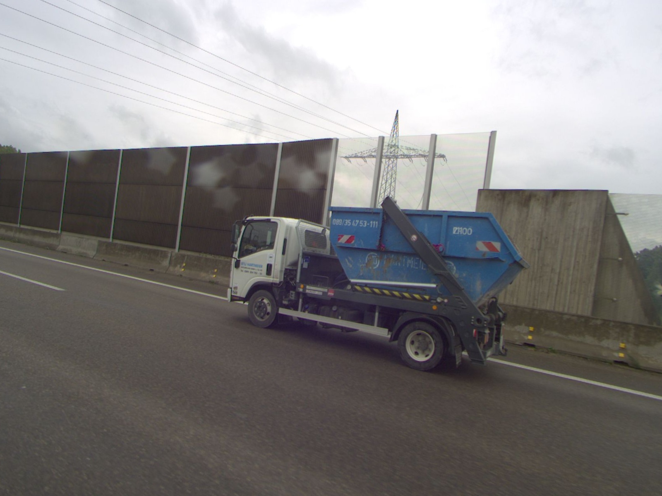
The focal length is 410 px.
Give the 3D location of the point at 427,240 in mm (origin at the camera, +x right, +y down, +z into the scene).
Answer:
(1577, -119, 6720)

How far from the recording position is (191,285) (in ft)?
46.7

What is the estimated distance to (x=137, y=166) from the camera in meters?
23.3

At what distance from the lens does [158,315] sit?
7.90 meters

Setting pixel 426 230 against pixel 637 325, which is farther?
pixel 637 325

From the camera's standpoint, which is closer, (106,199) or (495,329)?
(495,329)

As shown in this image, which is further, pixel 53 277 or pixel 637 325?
pixel 53 277

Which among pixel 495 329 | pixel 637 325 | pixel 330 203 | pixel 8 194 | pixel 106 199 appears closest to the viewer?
pixel 495 329

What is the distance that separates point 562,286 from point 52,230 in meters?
30.6

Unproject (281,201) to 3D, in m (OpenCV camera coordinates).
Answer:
(-2.19, -1.96, 17.86)

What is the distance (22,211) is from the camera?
30.1m

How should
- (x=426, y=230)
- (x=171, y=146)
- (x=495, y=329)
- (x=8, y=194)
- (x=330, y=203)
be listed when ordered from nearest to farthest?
(x=495, y=329) < (x=426, y=230) < (x=330, y=203) < (x=171, y=146) < (x=8, y=194)

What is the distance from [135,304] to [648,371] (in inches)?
463

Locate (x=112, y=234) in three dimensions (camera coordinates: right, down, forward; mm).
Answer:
(-13099, -798, 24256)

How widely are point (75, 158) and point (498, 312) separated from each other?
95.3 ft

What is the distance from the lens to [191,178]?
21.0 metres

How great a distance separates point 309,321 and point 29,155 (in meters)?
32.2

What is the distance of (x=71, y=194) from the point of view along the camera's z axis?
26.8 metres

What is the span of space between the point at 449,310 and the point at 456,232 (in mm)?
1208

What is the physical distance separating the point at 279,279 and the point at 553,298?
325 inches

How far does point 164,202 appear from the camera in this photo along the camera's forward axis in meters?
21.8

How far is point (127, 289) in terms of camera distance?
10.9 meters

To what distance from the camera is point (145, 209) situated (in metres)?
22.7
